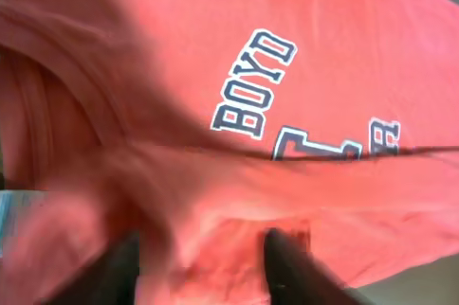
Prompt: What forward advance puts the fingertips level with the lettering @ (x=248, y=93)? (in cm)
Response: Approx. 15.4cm.

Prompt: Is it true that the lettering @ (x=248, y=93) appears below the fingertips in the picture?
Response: Nope.

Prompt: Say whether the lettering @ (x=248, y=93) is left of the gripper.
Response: Nope.

